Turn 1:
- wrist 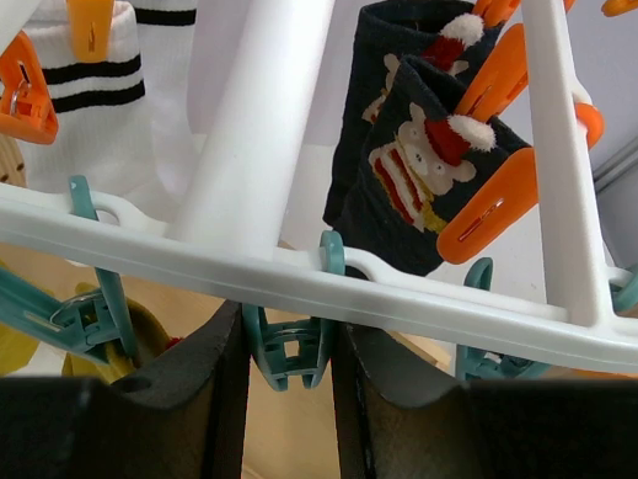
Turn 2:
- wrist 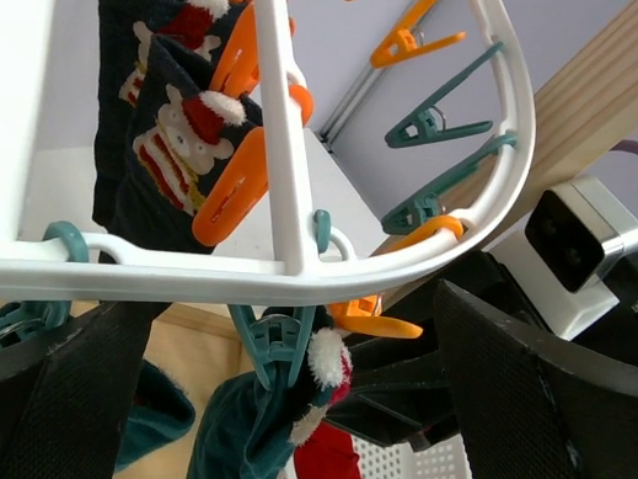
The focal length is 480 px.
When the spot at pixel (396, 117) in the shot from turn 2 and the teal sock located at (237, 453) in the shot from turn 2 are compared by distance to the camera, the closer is the teal sock located at (237, 453) in the shot from turn 2.
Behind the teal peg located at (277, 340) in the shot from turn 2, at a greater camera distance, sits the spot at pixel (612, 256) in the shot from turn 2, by 4.8 centimeters.
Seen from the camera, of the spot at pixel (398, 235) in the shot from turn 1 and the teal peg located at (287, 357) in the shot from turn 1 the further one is the spot at pixel (398, 235) in the shot from turn 1.
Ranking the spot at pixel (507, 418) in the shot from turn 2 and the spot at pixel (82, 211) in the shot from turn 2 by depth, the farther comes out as the spot at pixel (82, 211) in the shot from turn 2.
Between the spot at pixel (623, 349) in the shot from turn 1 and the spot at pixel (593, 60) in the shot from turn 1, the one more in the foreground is the spot at pixel (623, 349) in the shot from turn 1.
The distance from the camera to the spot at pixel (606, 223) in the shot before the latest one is 90.1 centimeters.
